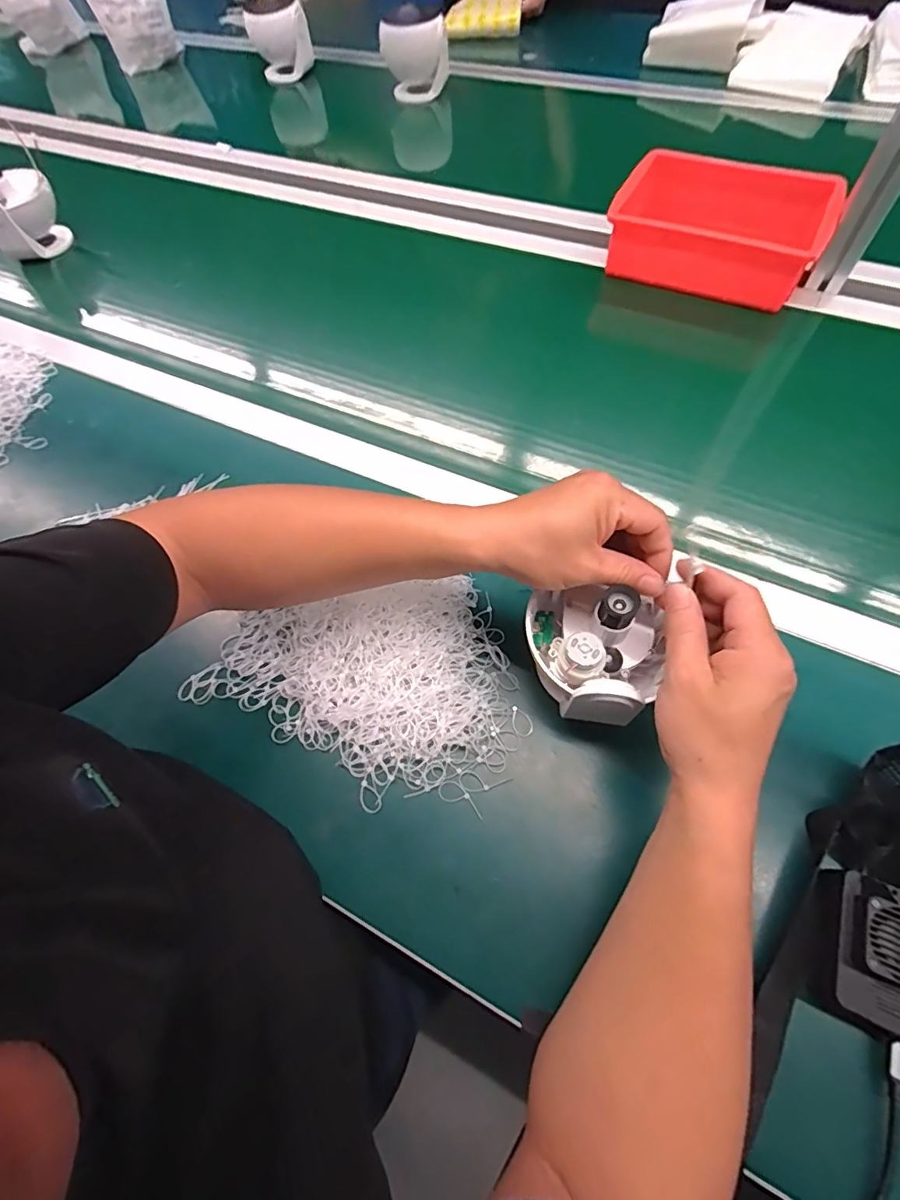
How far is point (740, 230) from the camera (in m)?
0.596
